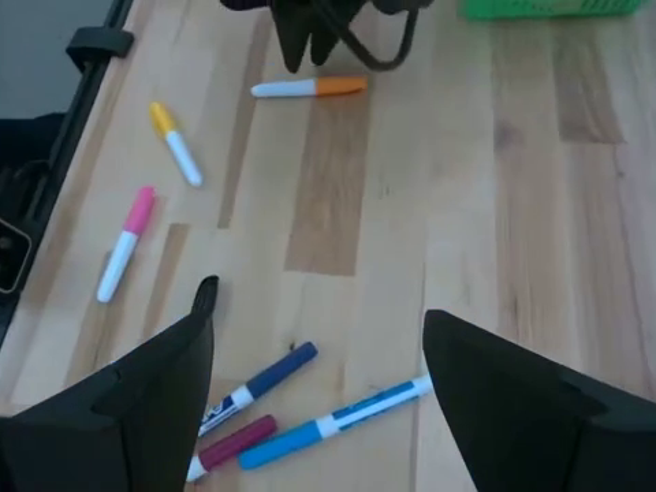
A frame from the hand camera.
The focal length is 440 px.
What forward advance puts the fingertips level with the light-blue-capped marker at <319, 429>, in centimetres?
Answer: 9.6 centimetres
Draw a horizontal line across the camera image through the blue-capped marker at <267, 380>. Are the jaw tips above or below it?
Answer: above
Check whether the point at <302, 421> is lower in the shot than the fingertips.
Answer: yes
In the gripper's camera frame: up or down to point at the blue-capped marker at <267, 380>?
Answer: down
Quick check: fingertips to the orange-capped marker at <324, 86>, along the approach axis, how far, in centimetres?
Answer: 26.5 centimetres
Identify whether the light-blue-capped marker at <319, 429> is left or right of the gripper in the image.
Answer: right
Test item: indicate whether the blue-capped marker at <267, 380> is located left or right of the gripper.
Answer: left
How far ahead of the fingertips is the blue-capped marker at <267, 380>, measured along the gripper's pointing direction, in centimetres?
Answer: 11.9 centimetres
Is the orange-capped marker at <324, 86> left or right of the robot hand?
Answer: right
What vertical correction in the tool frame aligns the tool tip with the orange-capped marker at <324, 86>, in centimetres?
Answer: 5.2 centimetres up
